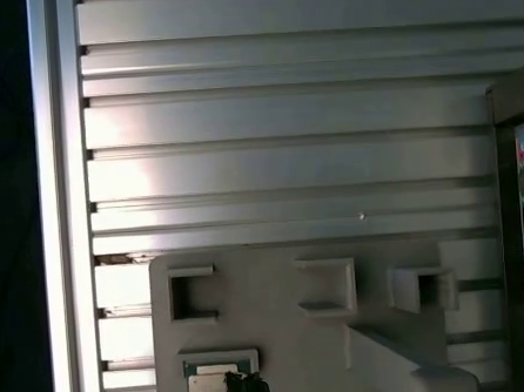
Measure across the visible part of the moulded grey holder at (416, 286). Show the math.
Actual size ≈ 4.7 cm
Edge pixels: (389, 290), (457, 290)
Size in pixels = 457 - 389 = 68 px
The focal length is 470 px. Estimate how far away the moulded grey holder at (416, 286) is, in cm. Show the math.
Depth = focal length · actual size / size in pixels = 470 · 4.7 / 68 = 32.5 cm
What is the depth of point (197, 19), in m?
0.351
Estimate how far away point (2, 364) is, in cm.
116.9
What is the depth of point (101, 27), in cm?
35.0
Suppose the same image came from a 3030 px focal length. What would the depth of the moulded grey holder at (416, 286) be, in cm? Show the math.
Depth = focal length · actual size / size in pixels = 3030 · 4.7 / 68 = 209.4 cm
